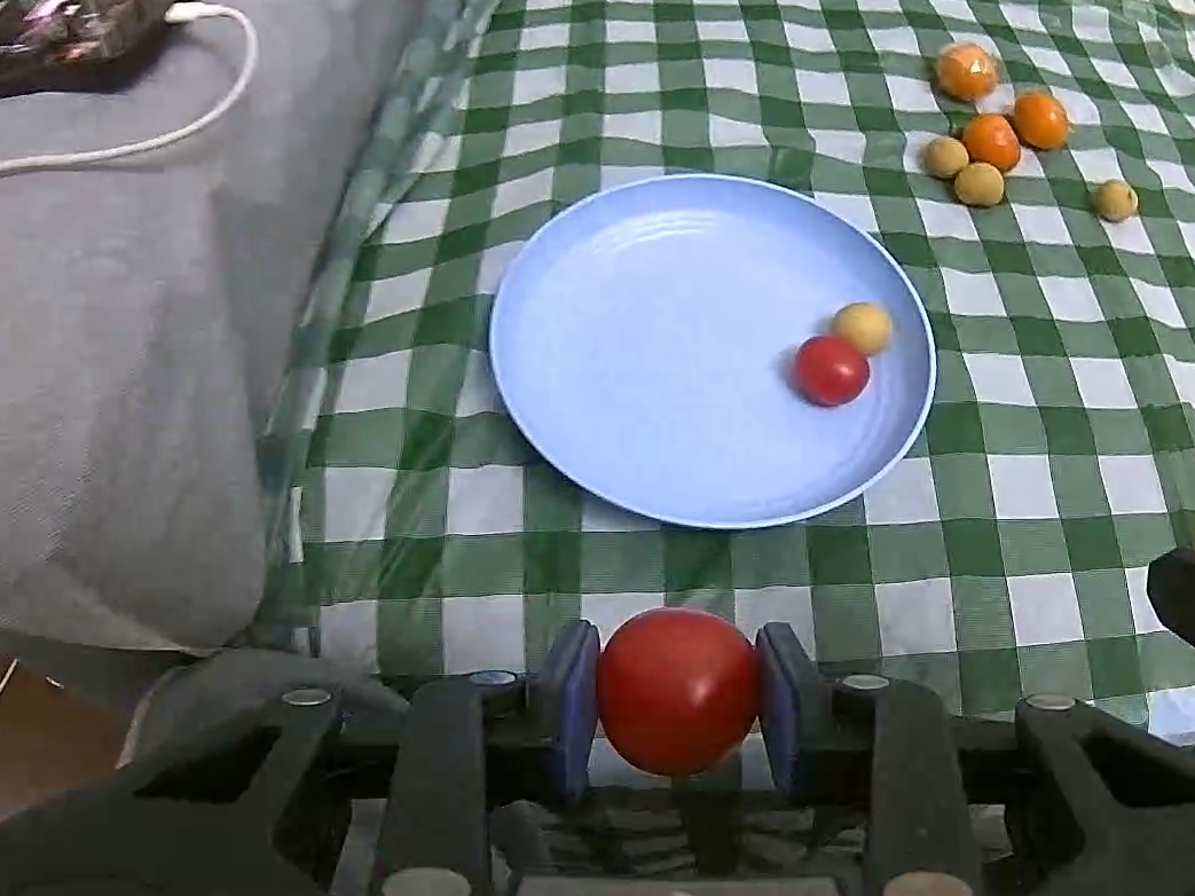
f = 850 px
Measured horizontally, which side edge of the photo is a longer distance from the yellow fruit near (x=864, y=328): left or right?

left

Turn the image a quarter turn counterclockwise. Which of the red tomato near (x=678, y=689) or the yellow fruit near (x=864, y=328) would then be further right?

the red tomato

With zero at the image's left edge, would a horizontal ruler reading at the red tomato near (x=678, y=689) exceed one at the phone?

yes

If the phone were pushed a little toward the right edge of the frame, would it get farther from the centre?

no

Suppose a robot drags the yellow fruit near (x=864, y=328) a little to the left. Relative to the image, is that away from the centre or toward the centre?

toward the centre

At a constant speed, which of the yellow fruit near (x=864, y=328) or the red tomato near (x=678, y=689) would the camera reach later if heading straight for it?

the yellow fruit

